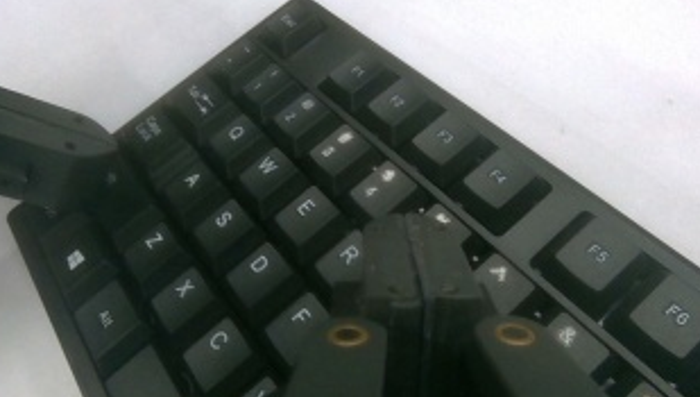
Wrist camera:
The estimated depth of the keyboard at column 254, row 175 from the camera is 0.139 m.
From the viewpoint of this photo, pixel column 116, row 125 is 0.195 m away.
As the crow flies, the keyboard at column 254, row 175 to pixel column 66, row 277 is 0.061 m.
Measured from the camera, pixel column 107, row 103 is 0.204 m away.
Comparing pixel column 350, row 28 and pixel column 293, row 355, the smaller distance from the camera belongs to pixel column 293, row 355.
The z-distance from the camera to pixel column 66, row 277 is 0.139 m.
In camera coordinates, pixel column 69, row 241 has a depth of 0.145 m.
